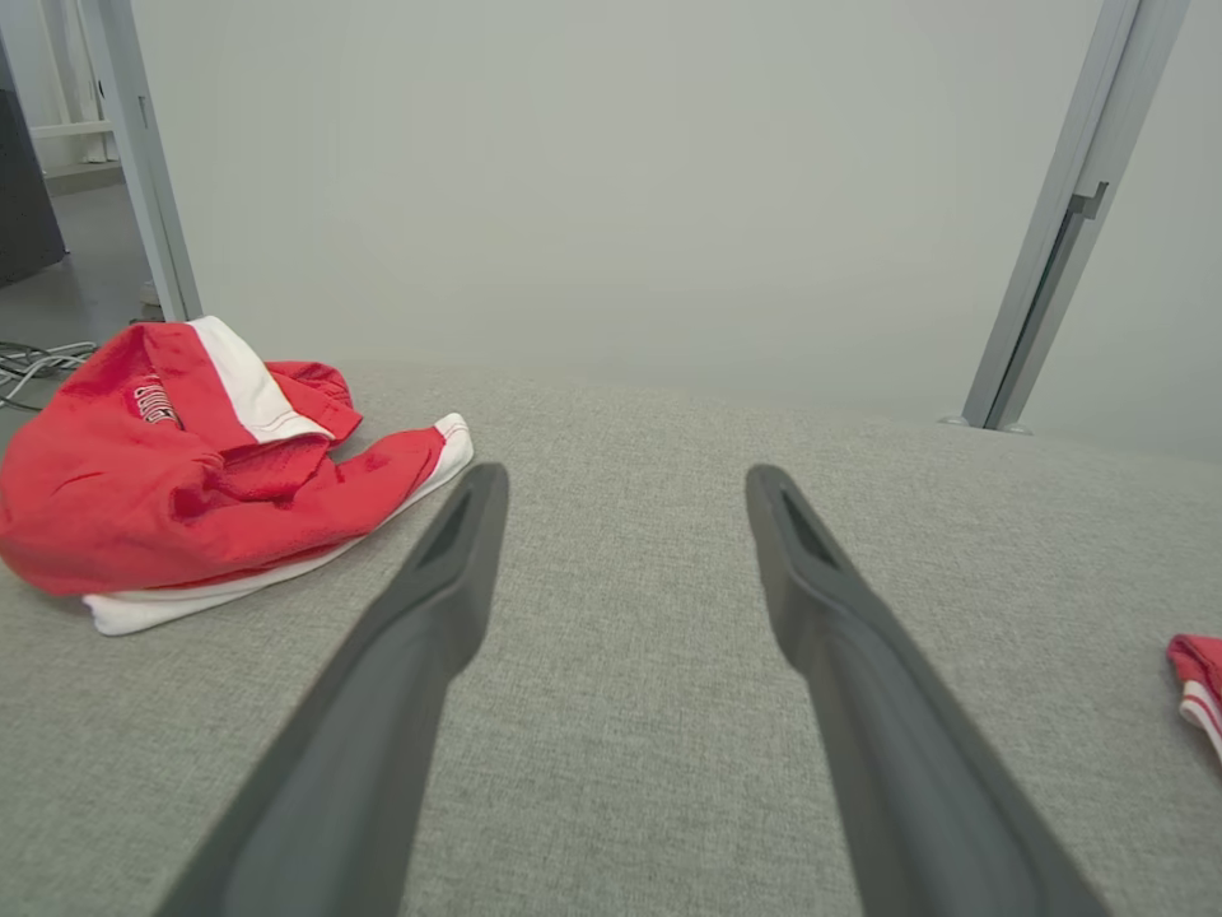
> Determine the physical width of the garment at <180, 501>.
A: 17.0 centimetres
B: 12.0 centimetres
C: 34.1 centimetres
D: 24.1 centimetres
A: 17.0 centimetres
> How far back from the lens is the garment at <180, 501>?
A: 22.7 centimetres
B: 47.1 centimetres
A: 22.7 centimetres
